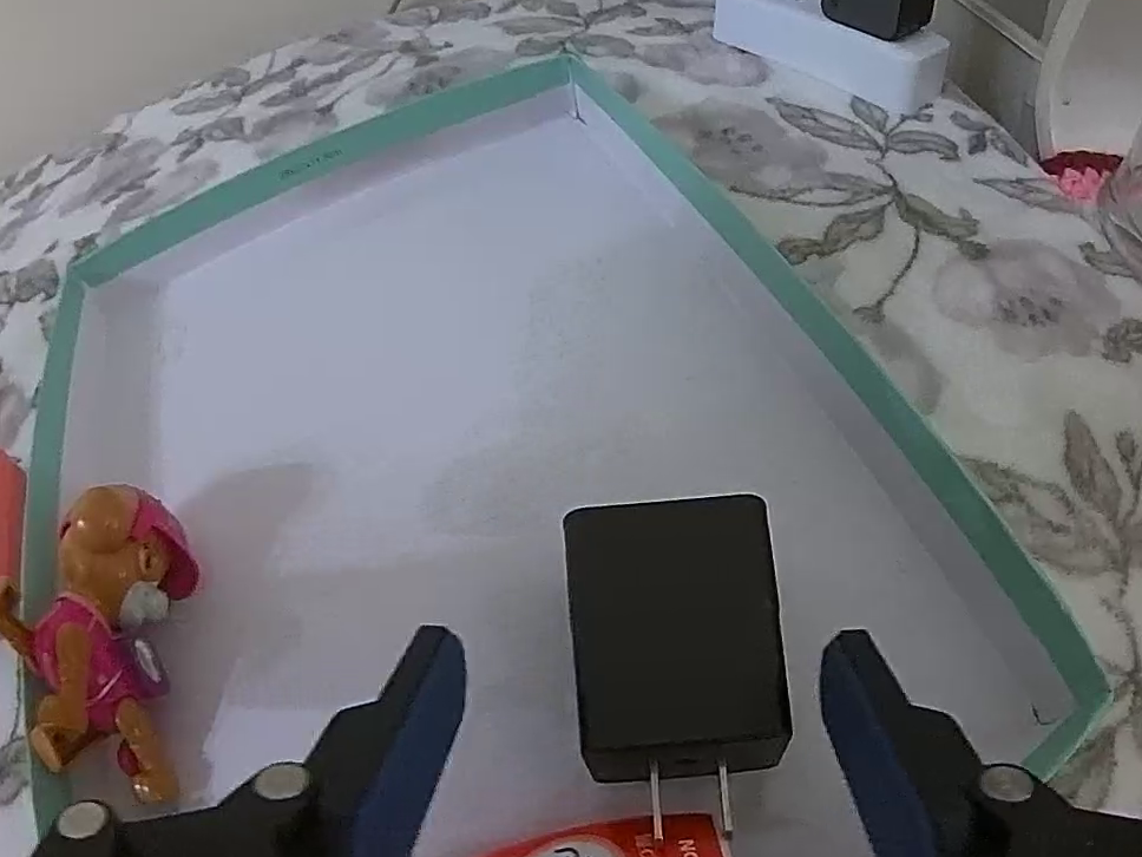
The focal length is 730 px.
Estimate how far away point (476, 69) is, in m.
0.331
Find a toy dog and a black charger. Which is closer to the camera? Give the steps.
Toy dog: at (128, 562), depth ≈ 14.9 cm
Black charger: at (678, 652), depth ≈ 12.9 cm
Depths: 12.9 < 14.9
Closer: black charger
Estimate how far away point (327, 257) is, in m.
0.250
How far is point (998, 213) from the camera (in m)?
0.248
